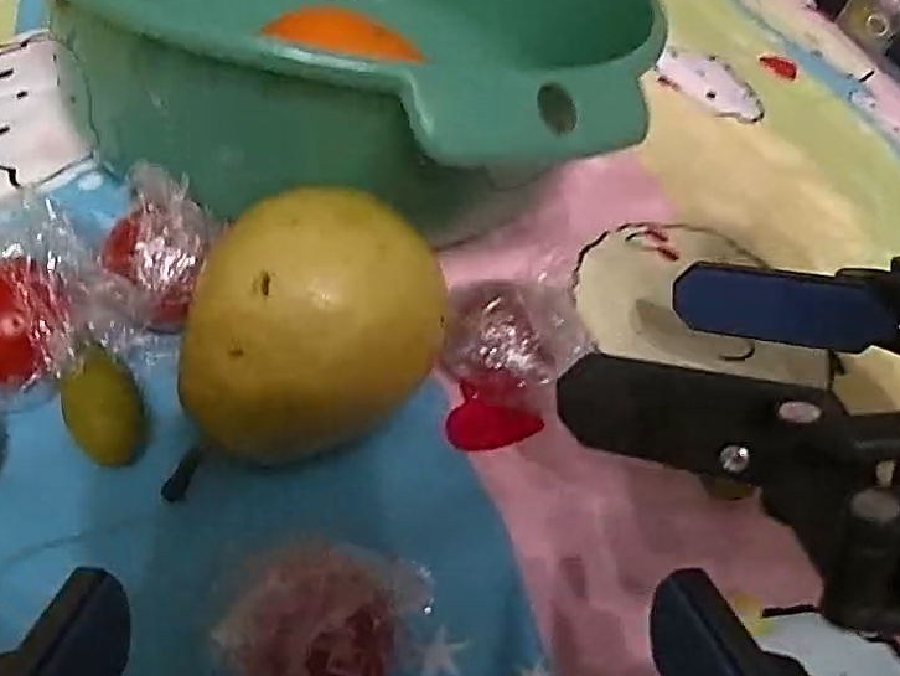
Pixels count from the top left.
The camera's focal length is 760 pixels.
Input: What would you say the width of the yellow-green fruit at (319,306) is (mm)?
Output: 61 mm
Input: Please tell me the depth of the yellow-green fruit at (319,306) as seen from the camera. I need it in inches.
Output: 5.8 in
